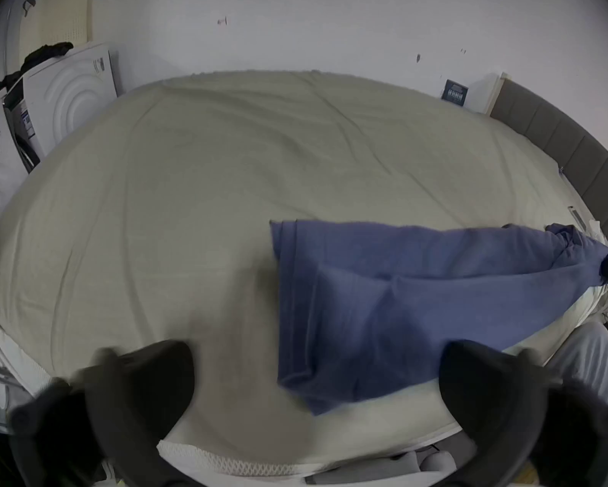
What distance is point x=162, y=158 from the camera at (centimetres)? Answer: 24.6 centimetres
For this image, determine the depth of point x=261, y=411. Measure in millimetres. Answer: 107 millimetres
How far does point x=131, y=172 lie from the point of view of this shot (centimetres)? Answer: 22.8 centimetres
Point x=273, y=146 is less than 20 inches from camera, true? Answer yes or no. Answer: Yes
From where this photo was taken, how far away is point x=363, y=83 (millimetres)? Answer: 659 millimetres
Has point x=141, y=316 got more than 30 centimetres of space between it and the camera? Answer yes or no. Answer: No
